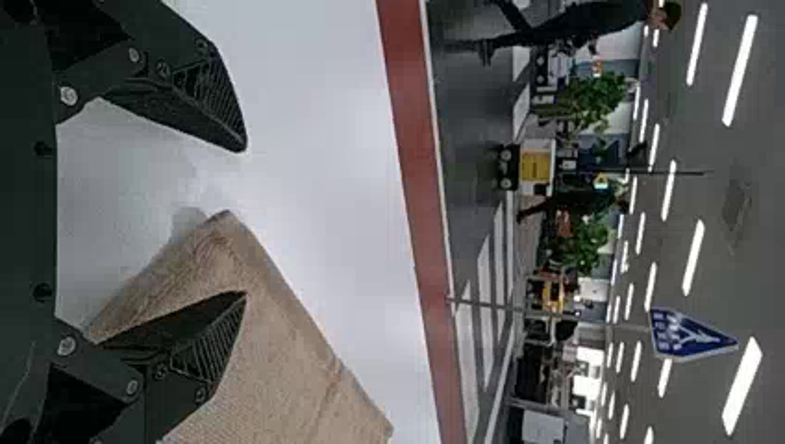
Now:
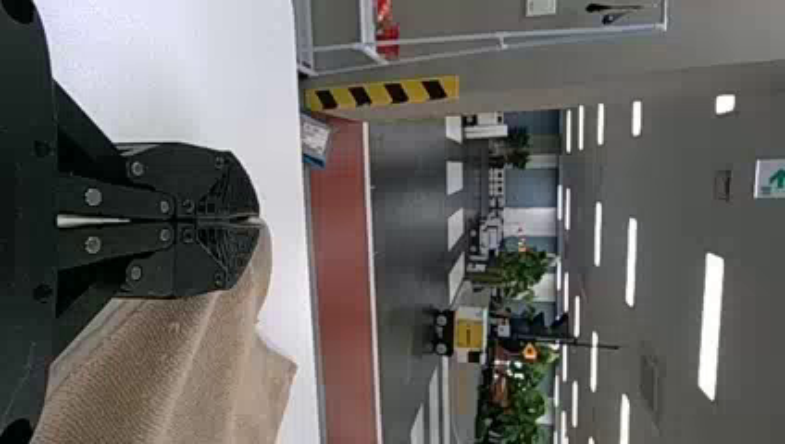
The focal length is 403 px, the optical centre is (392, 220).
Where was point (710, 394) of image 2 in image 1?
out of view
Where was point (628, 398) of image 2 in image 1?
[704, 223]
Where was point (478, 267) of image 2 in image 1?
[545, 98]
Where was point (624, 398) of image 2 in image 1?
[700, 223]
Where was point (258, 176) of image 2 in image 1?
out of view
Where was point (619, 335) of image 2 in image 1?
[705, 161]
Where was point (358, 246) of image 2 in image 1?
[416, 74]
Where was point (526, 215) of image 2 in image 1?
[605, 35]
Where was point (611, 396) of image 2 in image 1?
[685, 223]
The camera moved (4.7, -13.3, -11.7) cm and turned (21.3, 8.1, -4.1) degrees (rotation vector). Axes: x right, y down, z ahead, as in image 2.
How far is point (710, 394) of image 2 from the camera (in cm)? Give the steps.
Match in image 1: out of view, so can't triangulate
Depth ~ 336.9 cm
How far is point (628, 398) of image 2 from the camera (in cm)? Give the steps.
Match in image 1: (704, 223)
Lens distortion: small
Without the rotation = (704, 223) rotated by (-21.3, -8.1, 4.1) degrees = (635, 394)
Disparity in x = 635 - 628 = 7 px, too small to triangulate
Depth ~ 575.8 cm
